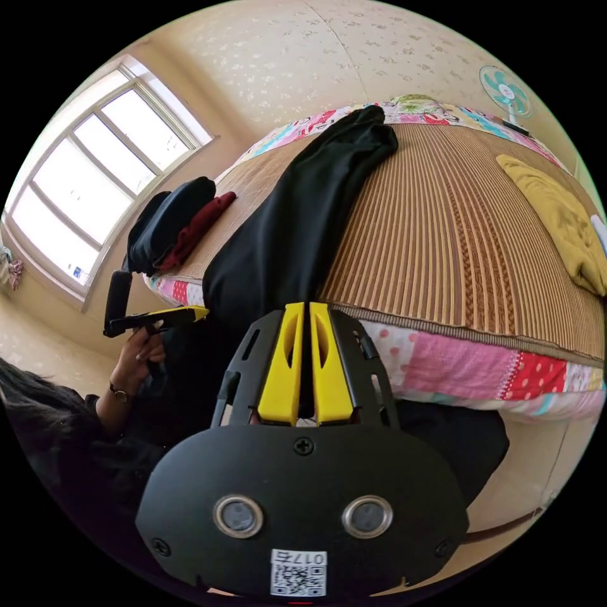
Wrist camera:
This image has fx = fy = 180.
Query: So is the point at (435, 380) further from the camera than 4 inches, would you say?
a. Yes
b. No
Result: a.
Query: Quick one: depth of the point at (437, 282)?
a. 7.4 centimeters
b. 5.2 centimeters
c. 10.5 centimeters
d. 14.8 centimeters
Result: d.
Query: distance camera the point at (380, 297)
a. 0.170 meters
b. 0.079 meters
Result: a.
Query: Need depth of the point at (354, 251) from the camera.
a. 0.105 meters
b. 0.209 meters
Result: b.
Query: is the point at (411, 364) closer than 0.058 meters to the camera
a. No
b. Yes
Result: a.
